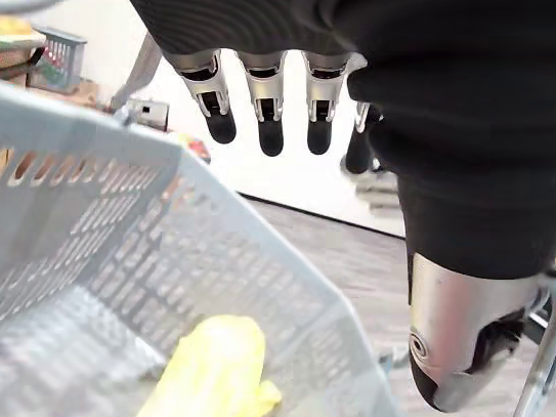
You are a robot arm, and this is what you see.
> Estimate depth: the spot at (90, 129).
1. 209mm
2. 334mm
1
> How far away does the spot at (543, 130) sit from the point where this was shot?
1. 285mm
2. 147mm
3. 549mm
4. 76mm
4
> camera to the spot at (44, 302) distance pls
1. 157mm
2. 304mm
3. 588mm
2
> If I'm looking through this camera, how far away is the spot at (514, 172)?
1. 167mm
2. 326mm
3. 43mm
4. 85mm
4
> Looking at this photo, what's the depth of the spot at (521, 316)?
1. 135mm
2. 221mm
1
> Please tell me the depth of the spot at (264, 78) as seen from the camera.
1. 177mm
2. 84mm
1
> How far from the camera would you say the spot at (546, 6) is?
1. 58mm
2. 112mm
1
